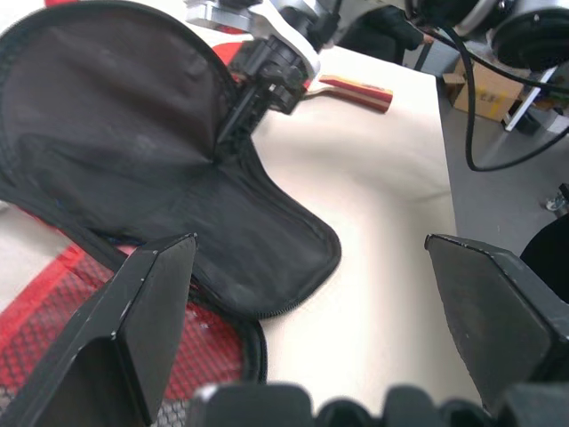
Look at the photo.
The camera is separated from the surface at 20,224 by 22.5 cm.
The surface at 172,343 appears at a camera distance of 8.1 cm.
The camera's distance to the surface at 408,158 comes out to 41.3 cm.
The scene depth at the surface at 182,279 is 9.1 cm.
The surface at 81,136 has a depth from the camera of 23.7 cm.
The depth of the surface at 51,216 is 21.2 cm.
